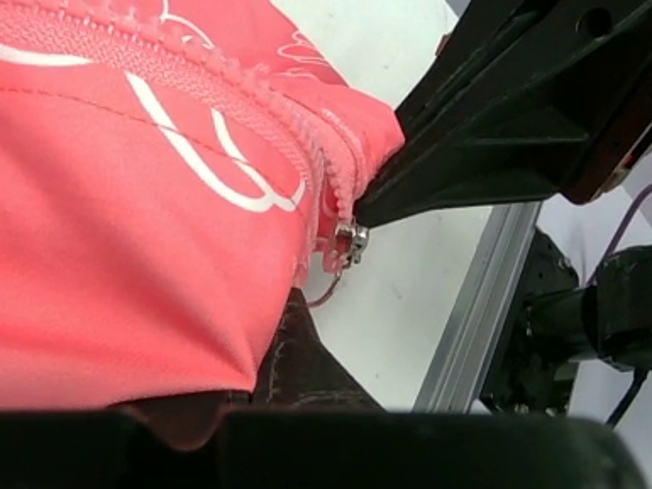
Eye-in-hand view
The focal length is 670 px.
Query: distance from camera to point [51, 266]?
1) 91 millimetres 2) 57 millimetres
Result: 1
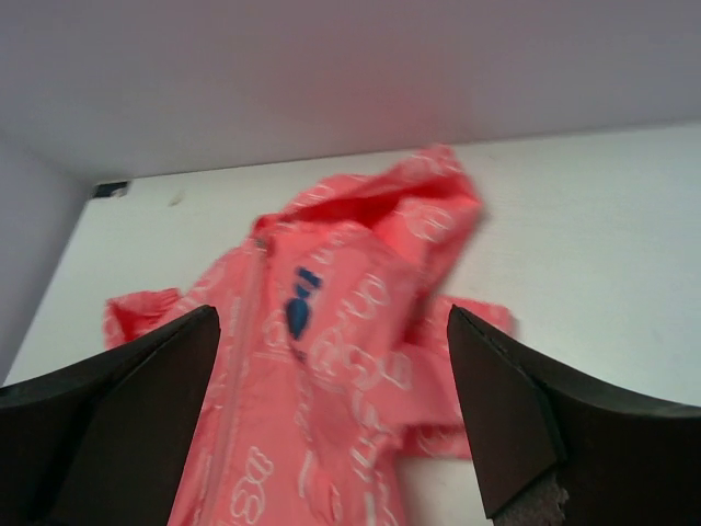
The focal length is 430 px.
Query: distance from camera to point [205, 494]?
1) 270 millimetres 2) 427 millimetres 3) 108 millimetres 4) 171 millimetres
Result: 2
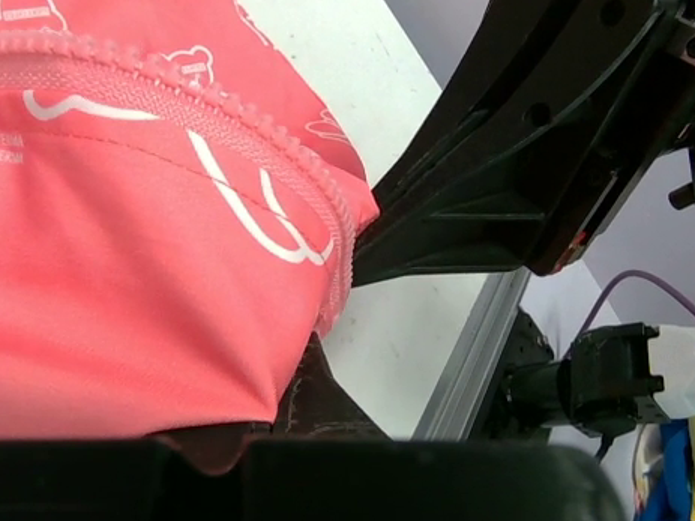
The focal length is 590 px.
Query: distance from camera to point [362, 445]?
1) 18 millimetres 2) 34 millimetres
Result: 2
